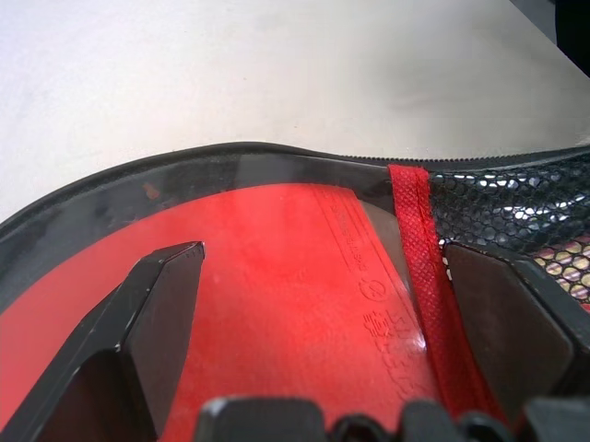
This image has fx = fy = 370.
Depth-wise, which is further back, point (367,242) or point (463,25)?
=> Point (463,25)
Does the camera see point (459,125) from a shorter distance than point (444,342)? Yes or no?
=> No
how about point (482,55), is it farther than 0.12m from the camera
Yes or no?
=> Yes
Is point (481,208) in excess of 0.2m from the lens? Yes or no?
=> No
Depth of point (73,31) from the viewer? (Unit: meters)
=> Approx. 0.240m
